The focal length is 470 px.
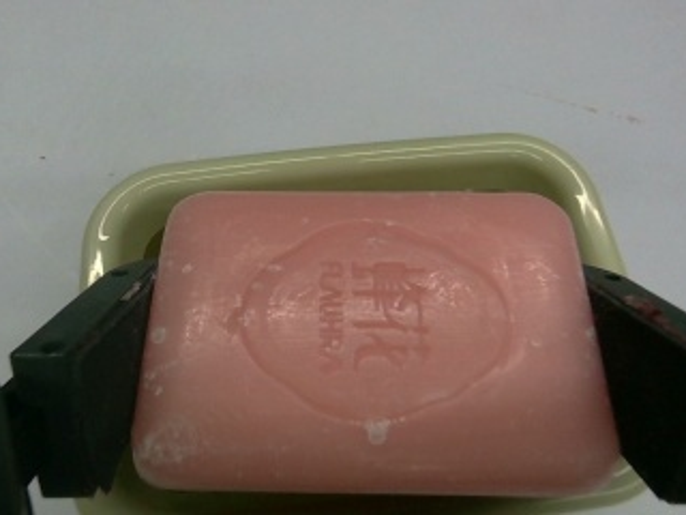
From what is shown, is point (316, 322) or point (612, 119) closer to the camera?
point (316, 322)

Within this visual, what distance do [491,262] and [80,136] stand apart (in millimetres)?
138

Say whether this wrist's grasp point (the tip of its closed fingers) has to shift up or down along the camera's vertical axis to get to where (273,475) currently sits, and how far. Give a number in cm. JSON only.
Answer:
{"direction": "down", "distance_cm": 2.4}

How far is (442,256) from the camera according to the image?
77 millimetres

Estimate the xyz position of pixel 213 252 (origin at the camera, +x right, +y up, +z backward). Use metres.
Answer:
(-0.022, 0.001, -0.077)

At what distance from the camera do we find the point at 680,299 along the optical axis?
142 millimetres

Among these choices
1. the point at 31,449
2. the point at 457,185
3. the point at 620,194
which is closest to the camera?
the point at 31,449

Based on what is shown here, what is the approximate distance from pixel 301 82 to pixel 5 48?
0.355ft

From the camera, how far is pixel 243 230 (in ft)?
0.26

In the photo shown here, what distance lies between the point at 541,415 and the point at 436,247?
0.03m

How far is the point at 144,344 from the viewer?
7.6 cm

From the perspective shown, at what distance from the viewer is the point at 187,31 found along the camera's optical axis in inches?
6.55

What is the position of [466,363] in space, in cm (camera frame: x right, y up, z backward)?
(1.8, -1.6, -7.2)

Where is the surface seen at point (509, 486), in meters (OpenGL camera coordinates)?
(0.025, -0.035, -0.072)

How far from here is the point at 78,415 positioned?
0.06 m

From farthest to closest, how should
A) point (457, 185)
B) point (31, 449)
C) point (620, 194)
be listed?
point (620, 194), point (457, 185), point (31, 449)

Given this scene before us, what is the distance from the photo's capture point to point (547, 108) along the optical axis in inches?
6.46

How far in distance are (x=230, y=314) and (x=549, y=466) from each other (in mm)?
53

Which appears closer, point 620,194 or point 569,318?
point 569,318

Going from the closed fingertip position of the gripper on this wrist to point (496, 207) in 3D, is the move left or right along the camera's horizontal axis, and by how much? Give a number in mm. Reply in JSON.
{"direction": "right", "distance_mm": 25}

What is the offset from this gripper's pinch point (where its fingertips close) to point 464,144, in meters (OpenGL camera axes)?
(0.028, 0.036, -0.005)

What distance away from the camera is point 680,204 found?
0.505 ft

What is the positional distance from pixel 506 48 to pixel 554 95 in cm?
2.5

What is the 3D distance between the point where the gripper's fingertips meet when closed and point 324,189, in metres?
0.03

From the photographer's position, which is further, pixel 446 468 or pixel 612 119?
pixel 612 119

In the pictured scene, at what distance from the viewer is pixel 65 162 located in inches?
5.69

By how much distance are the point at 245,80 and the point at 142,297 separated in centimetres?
10.8
